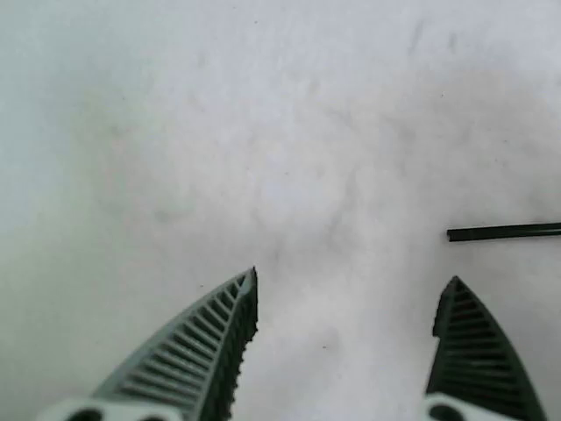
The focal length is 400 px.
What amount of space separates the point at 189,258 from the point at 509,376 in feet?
0.363

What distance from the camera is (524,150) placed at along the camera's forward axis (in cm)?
14.8

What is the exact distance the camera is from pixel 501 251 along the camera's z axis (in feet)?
0.479

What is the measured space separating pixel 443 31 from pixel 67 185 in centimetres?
16.1

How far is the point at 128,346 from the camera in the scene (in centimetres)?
15.4

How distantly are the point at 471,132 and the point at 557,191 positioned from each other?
37mm

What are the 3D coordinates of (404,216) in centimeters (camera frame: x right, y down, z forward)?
(5.0, 0.4, 15.0)

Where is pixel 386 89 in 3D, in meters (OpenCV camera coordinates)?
(0.044, -0.045, 0.154)

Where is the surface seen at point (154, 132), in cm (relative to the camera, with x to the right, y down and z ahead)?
(-4.7, -3.0, 16.2)

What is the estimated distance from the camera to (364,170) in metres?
0.153

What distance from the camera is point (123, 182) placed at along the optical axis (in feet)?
0.529

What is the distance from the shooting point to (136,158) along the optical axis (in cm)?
16.2

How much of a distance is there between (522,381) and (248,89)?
0.423ft

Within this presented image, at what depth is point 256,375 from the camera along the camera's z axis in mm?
149

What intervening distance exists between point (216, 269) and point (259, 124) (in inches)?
2.35

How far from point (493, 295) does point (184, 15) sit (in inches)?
6.37

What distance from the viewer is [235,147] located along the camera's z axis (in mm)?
158

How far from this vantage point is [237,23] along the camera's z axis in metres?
0.162
